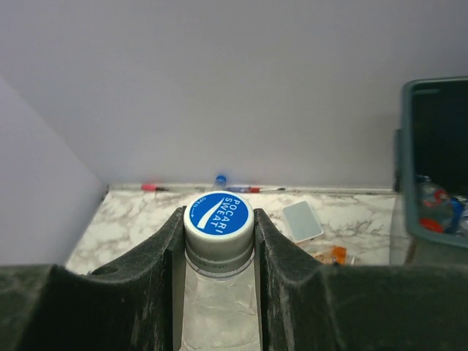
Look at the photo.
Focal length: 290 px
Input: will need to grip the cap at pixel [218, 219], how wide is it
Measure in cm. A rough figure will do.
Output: 3 cm.
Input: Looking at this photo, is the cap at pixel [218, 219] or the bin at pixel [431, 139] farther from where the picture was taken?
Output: The bin.
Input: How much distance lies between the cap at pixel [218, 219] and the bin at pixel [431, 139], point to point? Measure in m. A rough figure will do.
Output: 0.48 m.
